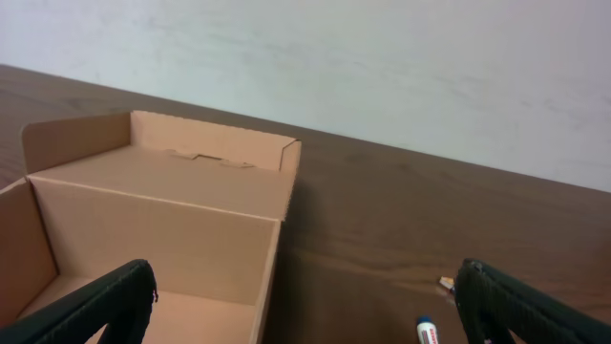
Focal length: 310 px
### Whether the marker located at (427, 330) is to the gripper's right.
yes

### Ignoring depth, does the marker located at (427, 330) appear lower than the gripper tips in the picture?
yes

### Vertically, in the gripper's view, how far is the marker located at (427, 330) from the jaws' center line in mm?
down: 159

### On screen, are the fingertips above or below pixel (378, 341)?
above

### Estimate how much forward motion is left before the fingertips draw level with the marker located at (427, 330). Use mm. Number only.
110

